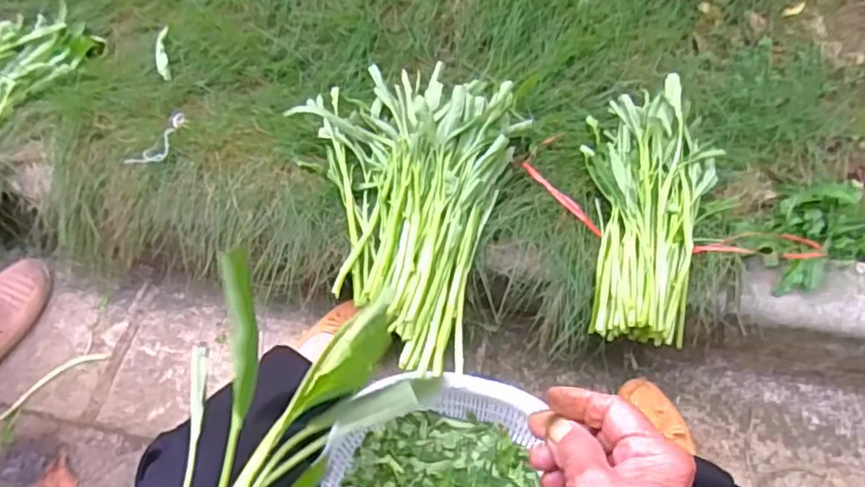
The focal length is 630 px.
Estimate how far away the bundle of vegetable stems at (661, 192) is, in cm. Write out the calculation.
Opposite edges: (668, 74), (610, 340)
Real span ≈ 33.6 cm
Apparent span = √((668 - 610)² + (340 - 74)²) = 272 px
Distance from the camera = focal length × real span / apparent span = 630 × 33.6 / 272 = 77.8 cm
